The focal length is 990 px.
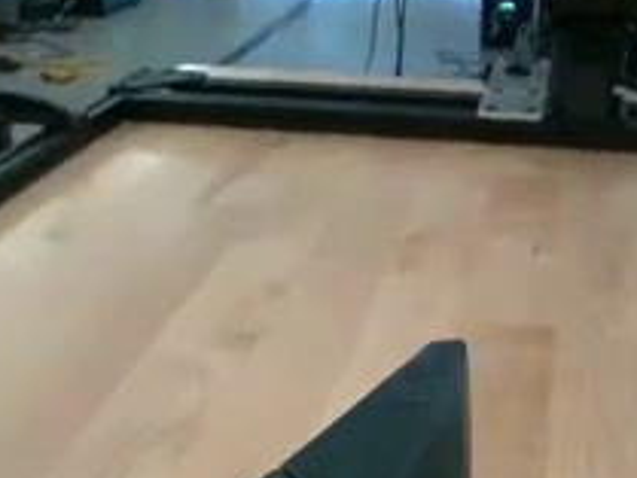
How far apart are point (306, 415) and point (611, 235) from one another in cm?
24.8

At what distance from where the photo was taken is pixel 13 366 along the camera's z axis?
469 mm

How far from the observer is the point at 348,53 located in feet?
12.61

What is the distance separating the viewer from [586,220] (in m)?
0.60

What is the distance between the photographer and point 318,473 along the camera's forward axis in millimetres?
76

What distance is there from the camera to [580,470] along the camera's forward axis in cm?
37.4

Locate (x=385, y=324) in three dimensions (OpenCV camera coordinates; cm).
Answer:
(3.5, 4.2, 49.0)

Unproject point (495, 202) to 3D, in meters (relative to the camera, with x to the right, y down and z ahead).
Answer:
(0.114, -0.023, 0.627)

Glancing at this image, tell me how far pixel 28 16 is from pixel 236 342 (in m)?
4.66

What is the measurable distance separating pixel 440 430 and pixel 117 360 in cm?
39.9

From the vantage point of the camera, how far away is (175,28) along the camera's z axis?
464.0 centimetres

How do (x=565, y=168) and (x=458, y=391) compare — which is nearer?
(x=458, y=391)

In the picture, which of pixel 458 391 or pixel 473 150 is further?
pixel 473 150

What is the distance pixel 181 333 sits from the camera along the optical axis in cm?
49.1

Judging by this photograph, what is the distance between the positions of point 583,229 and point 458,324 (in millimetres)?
140

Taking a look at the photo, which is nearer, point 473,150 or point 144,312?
point 144,312

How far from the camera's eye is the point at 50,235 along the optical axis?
603 mm

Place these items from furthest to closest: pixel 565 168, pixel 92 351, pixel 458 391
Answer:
pixel 565 168
pixel 92 351
pixel 458 391

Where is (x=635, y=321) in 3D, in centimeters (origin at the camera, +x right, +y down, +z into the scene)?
(15.9, 4.2, 48.0)

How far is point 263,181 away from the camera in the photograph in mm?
675

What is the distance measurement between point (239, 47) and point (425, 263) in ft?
12.67

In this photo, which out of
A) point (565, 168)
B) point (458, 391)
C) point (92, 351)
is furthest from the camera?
point (565, 168)

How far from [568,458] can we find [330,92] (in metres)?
0.48
